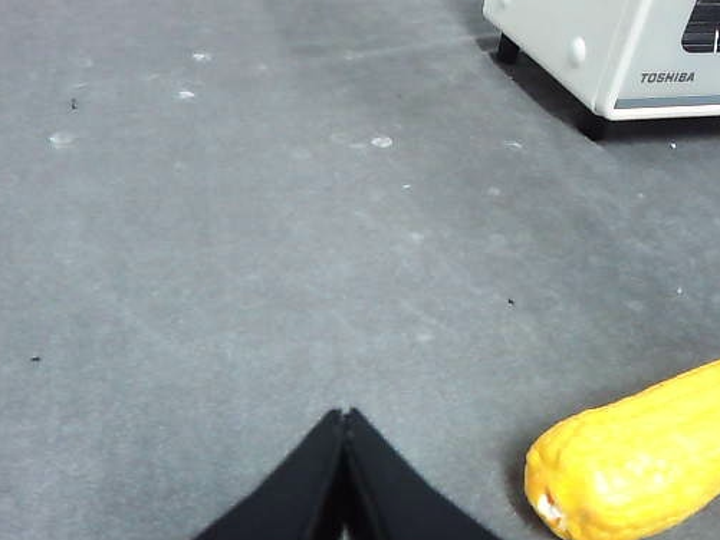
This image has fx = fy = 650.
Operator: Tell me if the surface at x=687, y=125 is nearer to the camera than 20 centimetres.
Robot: no
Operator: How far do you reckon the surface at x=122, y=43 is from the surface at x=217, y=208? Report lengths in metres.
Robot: I get 0.259 metres.
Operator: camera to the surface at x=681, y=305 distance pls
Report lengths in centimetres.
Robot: It's about 33.7 centimetres away.
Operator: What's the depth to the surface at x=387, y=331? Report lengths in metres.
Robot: 0.302 metres from the camera.
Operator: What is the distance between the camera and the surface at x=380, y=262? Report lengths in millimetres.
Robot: Its depth is about 343 millimetres.
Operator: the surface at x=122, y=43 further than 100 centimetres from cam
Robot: no
